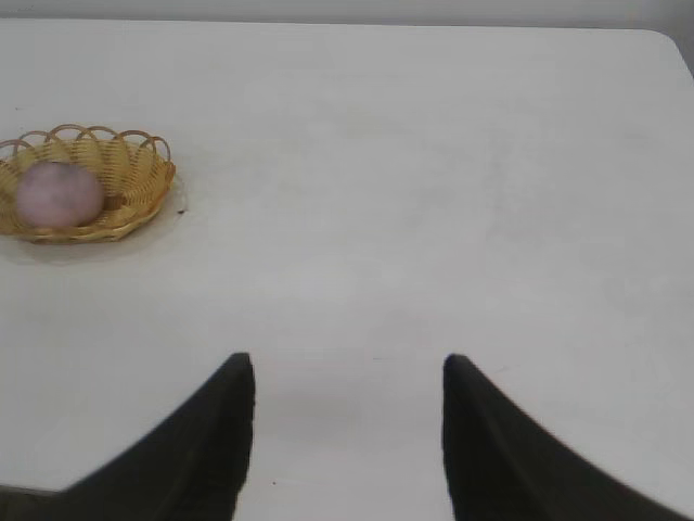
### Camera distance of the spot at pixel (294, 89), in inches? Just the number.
23.0

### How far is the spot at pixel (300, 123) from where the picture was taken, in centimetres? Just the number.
54.7

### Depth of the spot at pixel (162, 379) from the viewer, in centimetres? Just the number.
37.1

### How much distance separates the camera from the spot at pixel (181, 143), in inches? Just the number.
20.9

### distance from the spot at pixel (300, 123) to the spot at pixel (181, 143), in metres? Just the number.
0.115

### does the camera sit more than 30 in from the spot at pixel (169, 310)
No.

